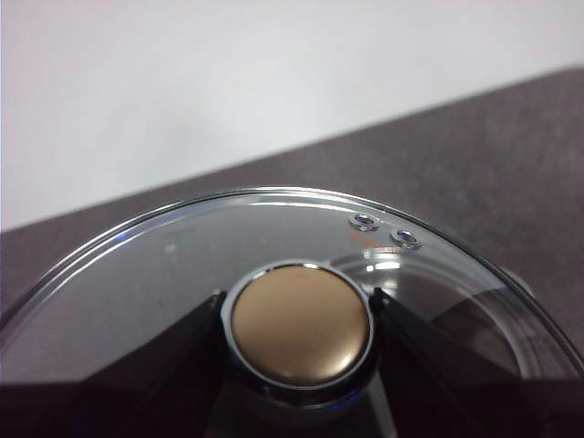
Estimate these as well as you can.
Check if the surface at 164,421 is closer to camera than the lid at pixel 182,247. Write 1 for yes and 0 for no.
1
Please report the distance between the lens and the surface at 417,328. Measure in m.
0.101
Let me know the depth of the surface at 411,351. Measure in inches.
3.7
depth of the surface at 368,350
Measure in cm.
10.2
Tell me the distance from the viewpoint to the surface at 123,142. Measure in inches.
27.9
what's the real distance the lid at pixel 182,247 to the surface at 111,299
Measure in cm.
3.2
